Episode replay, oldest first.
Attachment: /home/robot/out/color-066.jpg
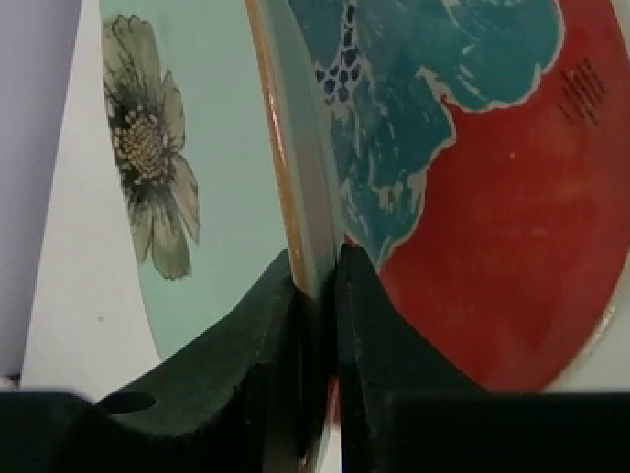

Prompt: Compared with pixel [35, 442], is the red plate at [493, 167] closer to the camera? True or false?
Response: false

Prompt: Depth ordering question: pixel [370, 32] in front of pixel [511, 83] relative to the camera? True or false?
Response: false

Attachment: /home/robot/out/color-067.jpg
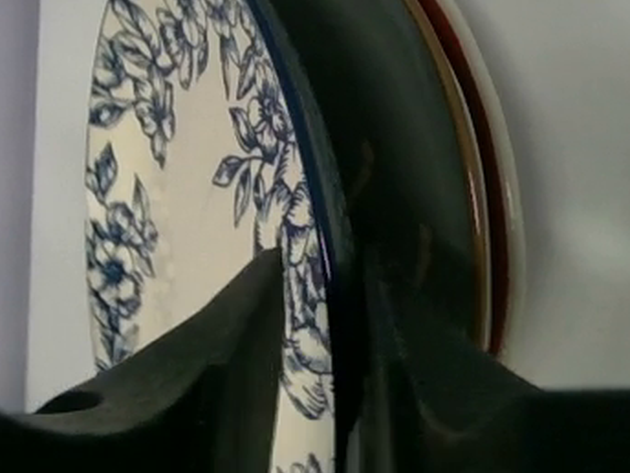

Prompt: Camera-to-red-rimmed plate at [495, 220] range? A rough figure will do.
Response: 16 cm

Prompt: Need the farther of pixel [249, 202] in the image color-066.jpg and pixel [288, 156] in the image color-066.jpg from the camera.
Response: pixel [249, 202] in the image color-066.jpg

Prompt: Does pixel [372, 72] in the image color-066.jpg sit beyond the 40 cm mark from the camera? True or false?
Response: false

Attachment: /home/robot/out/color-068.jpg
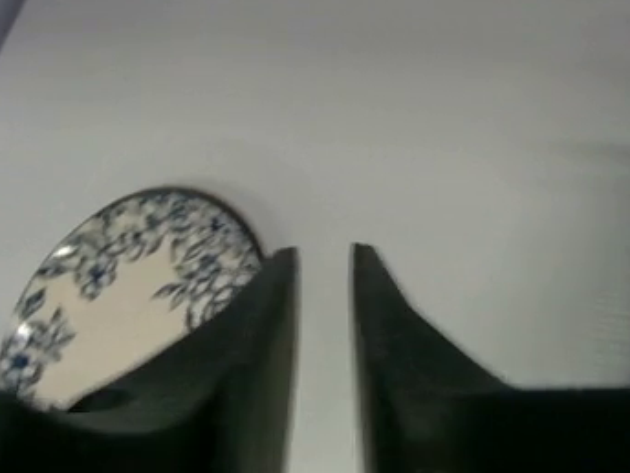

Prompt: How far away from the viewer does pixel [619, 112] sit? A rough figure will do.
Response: 48 cm

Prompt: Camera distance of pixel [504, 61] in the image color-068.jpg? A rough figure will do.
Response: 53 cm

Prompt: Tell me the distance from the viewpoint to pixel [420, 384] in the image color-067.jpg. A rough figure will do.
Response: 8 cm

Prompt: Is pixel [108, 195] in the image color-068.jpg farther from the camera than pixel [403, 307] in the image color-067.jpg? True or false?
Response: true

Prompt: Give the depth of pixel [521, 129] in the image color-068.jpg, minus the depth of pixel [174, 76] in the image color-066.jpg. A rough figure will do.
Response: 29 cm

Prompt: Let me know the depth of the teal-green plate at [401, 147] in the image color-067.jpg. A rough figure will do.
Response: 17 cm

